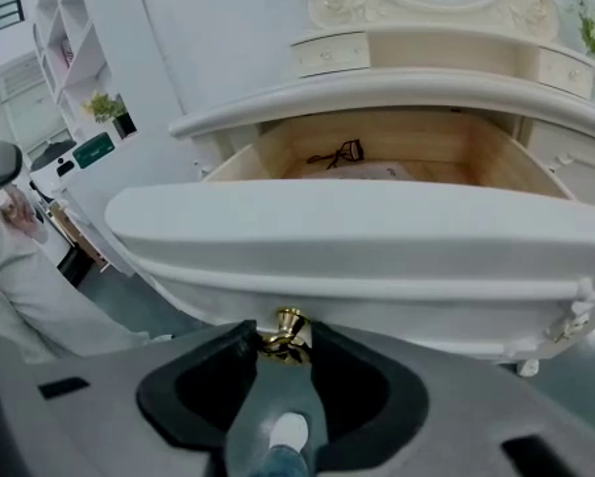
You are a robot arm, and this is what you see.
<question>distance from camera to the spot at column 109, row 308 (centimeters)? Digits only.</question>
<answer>94.3</answer>
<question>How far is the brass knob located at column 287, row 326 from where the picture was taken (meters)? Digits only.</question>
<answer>0.105</answer>
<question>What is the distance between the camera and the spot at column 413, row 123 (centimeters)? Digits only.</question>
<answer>23.8</answer>
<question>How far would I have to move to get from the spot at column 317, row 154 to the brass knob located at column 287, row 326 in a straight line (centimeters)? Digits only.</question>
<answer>29.4</answer>
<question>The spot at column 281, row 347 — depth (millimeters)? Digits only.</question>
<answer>104</answer>
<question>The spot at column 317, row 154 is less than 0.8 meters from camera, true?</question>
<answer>Yes.</answer>
